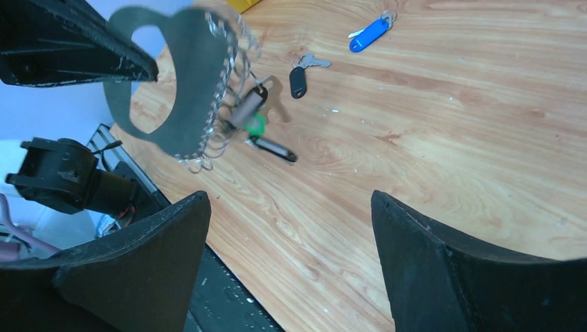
Q: When handing tools across in bottom-to-top image order, which of the blue-tagged key near (378, 28) or the glossy black oblong tag near (298, 86) passes over last?
1: the blue-tagged key
2: the glossy black oblong tag
A: 1: the blue-tagged key
Q: If you index the photo as a matrix with rows counted from the top, does the glossy black oblong tag near (298, 86) sit in a later row than the blue-tagged key near (378, 28)?
1: no
2: yes
A: 2: yes
